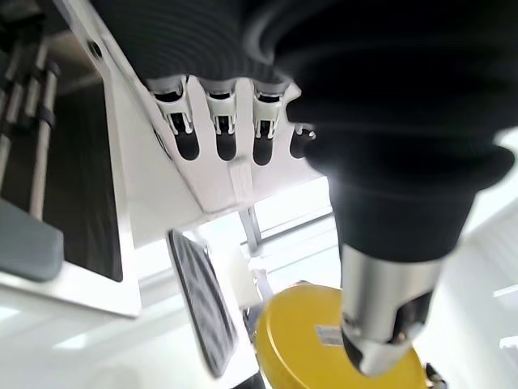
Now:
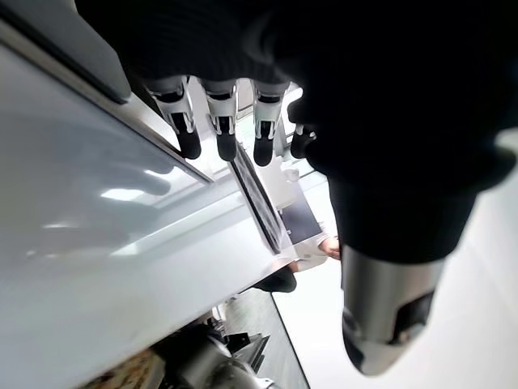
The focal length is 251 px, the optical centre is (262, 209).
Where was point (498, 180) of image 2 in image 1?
on the gripper
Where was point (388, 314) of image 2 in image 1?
on the gripper
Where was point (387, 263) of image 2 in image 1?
on the gripper
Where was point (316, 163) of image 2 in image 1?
on the gripper
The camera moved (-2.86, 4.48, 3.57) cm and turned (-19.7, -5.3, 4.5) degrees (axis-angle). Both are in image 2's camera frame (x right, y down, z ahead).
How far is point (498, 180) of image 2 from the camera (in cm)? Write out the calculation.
In image 1: it moves with the camera, so can't triangulate
Depth by eye ≈ 4.9 cm
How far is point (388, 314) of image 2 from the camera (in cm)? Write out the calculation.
In image 1: it moves with the camera, so can't triangulate
Depth by eye ≈ 7.0 cm
